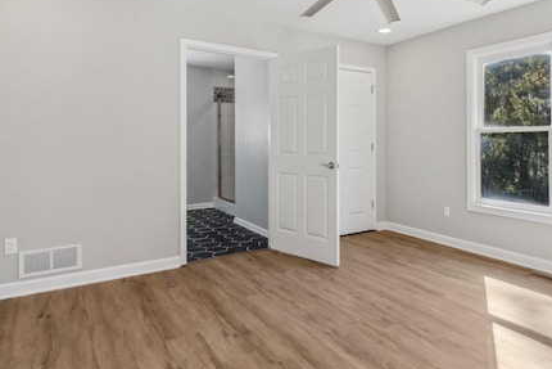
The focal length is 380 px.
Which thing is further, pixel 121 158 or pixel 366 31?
pixel 366 31

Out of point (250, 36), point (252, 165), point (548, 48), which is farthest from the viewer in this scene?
point (252, 165)

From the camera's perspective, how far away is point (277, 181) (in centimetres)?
438

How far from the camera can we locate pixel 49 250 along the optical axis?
343cm

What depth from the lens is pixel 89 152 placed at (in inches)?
138

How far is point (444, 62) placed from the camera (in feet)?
14.0

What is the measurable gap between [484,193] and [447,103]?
115 centimetres

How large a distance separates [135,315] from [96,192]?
124 centimetres

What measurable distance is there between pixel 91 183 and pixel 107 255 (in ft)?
2.17

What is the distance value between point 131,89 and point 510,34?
3.83m

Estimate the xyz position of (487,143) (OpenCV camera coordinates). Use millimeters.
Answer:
(2400, -464, 3993)

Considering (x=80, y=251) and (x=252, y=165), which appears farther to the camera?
(x=252, y=165)

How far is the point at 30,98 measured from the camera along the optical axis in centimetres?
327

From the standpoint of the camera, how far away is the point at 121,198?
3.67 metres

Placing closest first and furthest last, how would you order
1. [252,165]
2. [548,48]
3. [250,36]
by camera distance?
[548,48] → [250,36] → [252,165]

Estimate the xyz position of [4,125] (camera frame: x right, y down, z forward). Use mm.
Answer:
(-2129, -486, 3221)

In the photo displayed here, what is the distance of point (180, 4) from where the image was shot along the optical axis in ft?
12.3

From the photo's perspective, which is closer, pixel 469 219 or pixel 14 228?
pixel 14 228

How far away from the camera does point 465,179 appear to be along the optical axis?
4.15m

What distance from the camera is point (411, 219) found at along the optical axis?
16.0ft

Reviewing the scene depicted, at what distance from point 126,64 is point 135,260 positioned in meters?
1.82

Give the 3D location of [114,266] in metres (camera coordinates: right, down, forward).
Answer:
(-1.43, 0.72, 3.67)

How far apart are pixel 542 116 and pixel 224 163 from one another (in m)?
5.13
